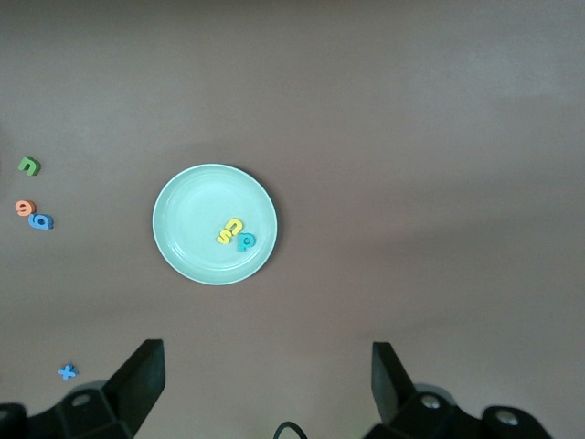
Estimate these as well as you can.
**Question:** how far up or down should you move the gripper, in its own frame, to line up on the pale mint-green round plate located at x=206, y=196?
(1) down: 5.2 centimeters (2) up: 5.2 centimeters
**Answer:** (2)

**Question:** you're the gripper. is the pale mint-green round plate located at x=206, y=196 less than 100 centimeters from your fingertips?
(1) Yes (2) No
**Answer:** (1)

